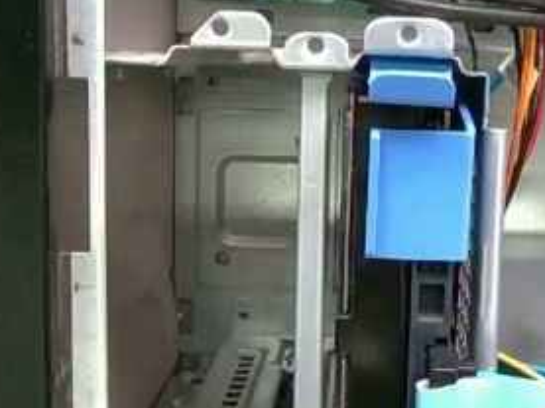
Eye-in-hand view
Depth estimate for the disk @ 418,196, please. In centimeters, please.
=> 15.3 centimeters.
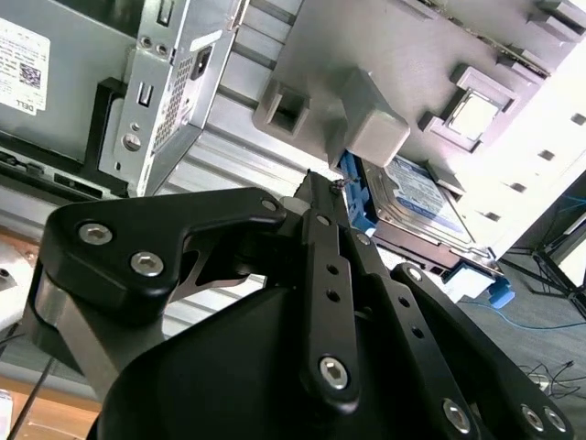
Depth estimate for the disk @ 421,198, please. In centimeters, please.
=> 27.5 centimeters.
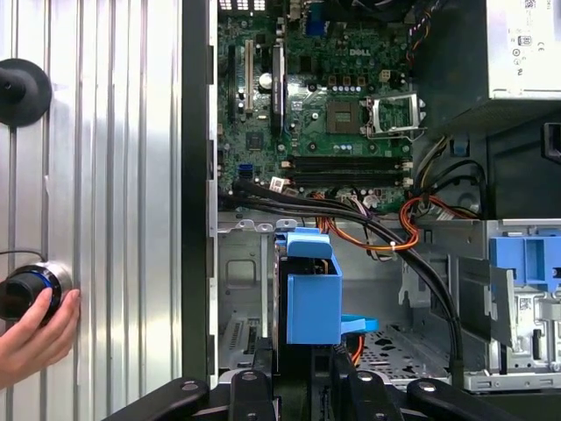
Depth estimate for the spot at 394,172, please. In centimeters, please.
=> 43.0 centimeters.
